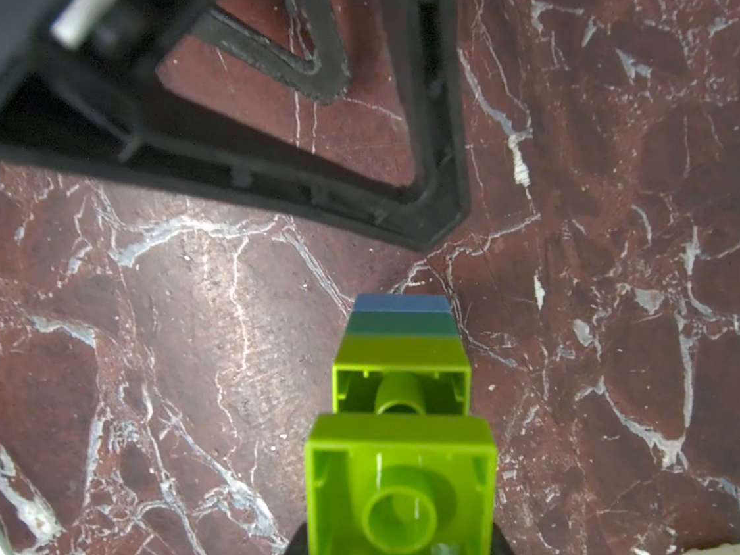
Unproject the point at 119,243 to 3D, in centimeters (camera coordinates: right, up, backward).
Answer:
(-11.2, 1.4, -20.6)

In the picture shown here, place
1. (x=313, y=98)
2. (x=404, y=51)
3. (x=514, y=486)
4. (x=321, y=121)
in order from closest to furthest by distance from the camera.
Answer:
1. (x=404, y=51)
2. (x=313, y=98)
3. (x=321, y=121)
4. (x=514, y=486)

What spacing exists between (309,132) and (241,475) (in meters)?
0.158

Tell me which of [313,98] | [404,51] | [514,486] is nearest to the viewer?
[404,51]

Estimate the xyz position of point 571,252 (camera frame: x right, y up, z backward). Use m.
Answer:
(0.090, 0.010, -0.192)

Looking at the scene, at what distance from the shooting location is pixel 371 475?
0.249ft

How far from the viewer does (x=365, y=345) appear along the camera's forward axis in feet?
0.364

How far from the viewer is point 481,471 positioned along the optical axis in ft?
0.235

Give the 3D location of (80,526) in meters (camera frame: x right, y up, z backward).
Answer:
(-0.149, -0.121, -0.236)

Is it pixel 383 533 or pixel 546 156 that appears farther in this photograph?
pixel 546 156

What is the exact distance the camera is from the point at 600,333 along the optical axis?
0.197 meters

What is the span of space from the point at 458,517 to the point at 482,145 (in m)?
0.149

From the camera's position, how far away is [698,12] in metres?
0.172

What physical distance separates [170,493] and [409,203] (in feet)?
0.696

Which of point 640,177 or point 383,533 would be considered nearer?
point 383,533

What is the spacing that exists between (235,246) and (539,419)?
0.527ft

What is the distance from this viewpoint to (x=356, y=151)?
0.628 ft

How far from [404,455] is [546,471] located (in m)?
0.171

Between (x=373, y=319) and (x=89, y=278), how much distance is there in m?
0.153

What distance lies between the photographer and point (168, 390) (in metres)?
0.218

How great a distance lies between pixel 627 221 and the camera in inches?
7.39

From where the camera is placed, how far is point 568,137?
0.603ft

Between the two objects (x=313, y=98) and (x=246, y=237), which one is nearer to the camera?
(x=313, y=98)
